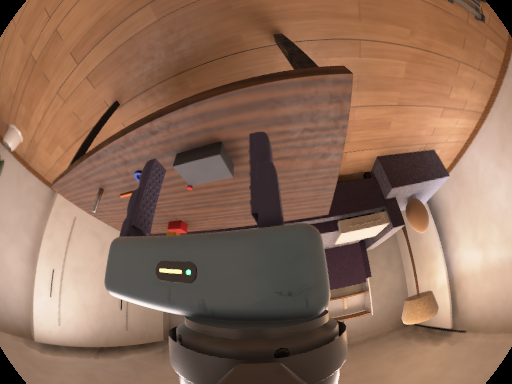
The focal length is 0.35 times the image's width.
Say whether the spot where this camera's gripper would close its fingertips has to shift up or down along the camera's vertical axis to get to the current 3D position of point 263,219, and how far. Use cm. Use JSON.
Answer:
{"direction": "down", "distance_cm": 4.4}

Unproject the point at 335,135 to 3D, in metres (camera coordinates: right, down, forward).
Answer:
(0.193, -0.137, 0.394)

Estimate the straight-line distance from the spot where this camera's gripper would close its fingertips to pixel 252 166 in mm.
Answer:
29

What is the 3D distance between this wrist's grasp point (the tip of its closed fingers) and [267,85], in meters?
0.241

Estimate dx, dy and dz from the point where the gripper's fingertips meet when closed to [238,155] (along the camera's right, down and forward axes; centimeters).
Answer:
(-4.1, -6.0, 33.5)

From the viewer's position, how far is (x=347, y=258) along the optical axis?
6.636 feet

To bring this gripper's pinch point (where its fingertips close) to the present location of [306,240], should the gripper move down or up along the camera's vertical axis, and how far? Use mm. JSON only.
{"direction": "down", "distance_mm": 47}

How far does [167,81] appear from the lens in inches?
35.66

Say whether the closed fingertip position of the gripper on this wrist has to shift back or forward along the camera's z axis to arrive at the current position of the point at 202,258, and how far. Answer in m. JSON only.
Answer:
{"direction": "back", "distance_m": 0.057}

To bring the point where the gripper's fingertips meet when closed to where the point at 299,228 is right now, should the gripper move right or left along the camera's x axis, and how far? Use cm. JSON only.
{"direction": "right", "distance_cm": 1.7}

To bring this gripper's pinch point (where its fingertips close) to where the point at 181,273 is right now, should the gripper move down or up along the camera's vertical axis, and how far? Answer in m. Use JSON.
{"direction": "down", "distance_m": 0.061}

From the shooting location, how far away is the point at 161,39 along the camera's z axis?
65.8 centimetres

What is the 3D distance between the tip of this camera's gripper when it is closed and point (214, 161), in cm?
30.1

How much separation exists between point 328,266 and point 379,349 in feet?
8.037

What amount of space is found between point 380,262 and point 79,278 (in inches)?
242.02

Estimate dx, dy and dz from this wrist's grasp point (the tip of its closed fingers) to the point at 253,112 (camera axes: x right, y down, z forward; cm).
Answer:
(-0.2, -12.9, 22.8)

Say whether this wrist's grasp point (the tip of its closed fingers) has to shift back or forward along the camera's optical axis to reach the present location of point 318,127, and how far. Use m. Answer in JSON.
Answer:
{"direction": "forward", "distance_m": 0.261}

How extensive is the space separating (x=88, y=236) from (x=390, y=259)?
6.392m

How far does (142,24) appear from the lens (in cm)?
54.1

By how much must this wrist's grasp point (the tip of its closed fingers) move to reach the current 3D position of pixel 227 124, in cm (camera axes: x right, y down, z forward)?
(-5.8, -11.3, 25.1)
